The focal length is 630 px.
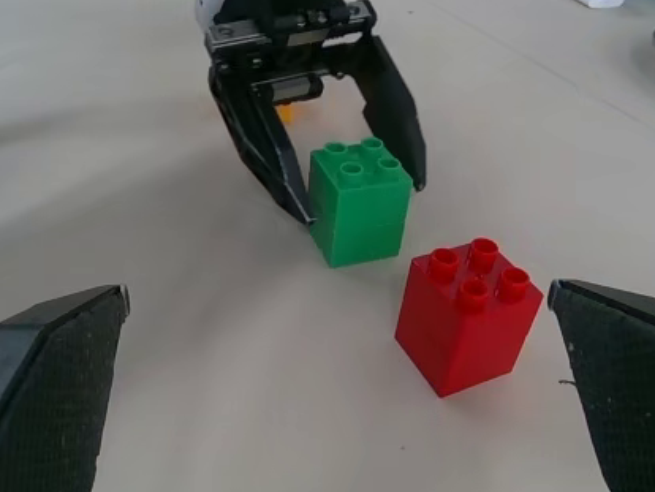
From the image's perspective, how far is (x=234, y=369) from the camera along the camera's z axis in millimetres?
212

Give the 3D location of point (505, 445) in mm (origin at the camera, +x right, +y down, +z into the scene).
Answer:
(56, 63, 196)

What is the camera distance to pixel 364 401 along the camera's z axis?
8.13 inches

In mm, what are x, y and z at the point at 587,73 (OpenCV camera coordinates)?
(180, -120, 444)

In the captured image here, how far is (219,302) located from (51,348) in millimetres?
164

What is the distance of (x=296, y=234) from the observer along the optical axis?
0.270m

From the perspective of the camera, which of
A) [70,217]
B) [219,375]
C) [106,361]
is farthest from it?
[70,217]

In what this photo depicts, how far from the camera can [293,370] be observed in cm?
21.4

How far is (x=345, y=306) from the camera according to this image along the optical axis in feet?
0.788

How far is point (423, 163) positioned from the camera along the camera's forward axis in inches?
10.94

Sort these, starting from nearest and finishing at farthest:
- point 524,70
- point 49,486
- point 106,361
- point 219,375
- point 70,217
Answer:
point 49,486
point 106,361
point 219,375
point 70,217
point 524,70

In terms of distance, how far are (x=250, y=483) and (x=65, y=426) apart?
116 millimetres

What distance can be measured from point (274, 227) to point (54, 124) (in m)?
0.144

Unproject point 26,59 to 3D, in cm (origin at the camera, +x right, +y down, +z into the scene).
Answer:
(-18.5, -11.5, 38.5)

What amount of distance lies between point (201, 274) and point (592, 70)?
339 millimetres

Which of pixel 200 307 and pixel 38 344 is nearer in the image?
pixel 38 344

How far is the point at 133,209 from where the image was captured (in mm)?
275

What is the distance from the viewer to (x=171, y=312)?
230 millimetres

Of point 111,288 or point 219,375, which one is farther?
point 219,375

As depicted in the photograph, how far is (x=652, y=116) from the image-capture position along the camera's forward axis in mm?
399

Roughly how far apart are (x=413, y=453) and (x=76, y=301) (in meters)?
0.134

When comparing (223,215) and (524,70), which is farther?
(524,70)
